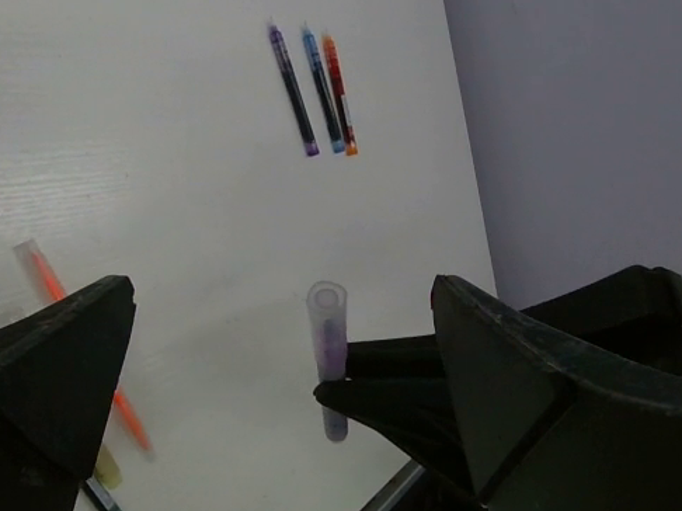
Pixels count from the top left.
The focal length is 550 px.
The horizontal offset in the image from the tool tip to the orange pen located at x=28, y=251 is 14 cm left.
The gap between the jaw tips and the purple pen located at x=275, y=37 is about 36 cm.
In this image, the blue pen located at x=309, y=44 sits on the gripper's right.
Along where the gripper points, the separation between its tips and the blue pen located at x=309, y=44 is 36 cm.
